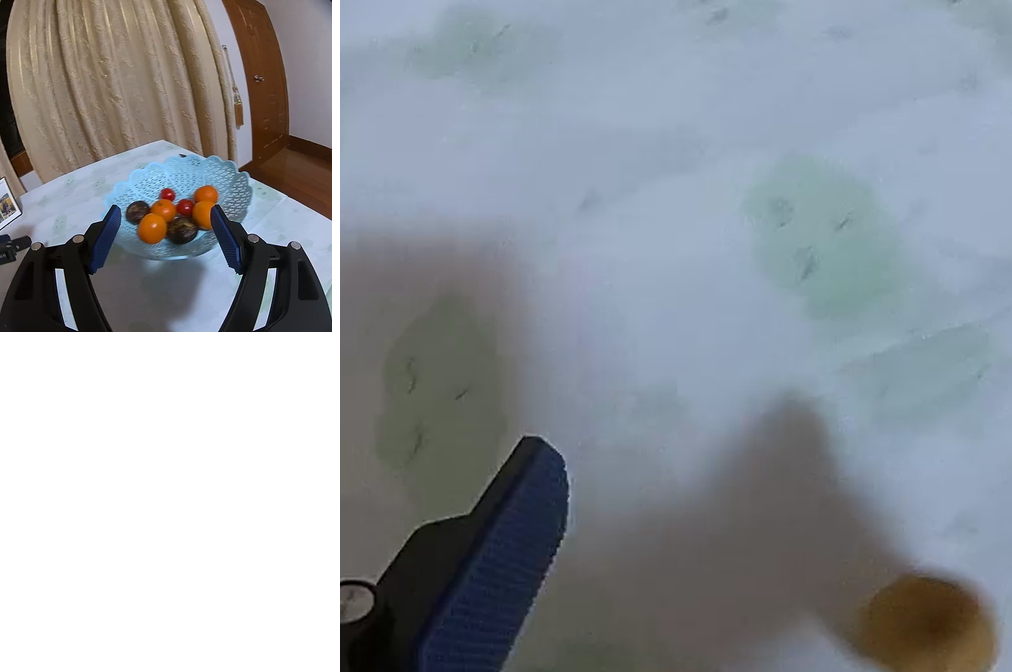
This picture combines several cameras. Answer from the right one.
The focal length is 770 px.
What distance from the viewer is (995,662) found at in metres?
0.148

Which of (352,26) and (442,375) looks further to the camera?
(352,26)

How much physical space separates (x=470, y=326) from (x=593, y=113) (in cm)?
9.9

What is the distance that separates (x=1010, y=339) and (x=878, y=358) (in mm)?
37

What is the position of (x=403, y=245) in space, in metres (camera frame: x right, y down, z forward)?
(-0.094, -0.029, 0.252)

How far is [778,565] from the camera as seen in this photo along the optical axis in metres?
0.172

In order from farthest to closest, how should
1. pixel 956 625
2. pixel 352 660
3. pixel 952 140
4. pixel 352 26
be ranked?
pixel 352 26 → pixel 952 140 → pixel 956 625 → pixel 352 660

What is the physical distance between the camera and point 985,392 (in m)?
0.188

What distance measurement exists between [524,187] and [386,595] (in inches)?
7.66

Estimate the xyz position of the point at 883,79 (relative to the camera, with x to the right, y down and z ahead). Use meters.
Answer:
(0.076, -0.095, 0.268)

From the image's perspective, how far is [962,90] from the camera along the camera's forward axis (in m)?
0.259

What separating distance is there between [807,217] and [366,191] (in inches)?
6.44

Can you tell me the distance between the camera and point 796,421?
0.193 meters

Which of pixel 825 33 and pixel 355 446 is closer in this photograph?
pixel 355 446

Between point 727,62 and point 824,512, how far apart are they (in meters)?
0.184

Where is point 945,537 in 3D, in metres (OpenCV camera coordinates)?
(0.061, 0.048, 0.168)

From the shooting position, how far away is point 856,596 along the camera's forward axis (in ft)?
0.540

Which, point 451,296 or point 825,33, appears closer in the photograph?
point 451,296

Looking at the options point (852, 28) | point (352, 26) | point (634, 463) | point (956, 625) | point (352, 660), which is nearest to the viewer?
point (352, 660)

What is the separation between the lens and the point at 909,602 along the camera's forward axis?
0.142 meters

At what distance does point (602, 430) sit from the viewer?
20.0cm

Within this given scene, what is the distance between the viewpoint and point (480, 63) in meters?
0.310

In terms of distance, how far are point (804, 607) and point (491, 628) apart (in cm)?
9.4
